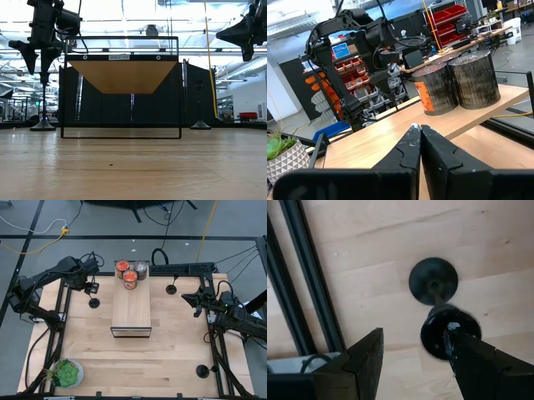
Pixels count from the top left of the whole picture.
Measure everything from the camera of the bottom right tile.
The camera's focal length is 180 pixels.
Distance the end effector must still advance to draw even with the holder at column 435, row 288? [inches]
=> 5.7 inches
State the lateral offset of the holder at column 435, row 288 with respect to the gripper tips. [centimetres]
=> Right by 4.4 centimetres
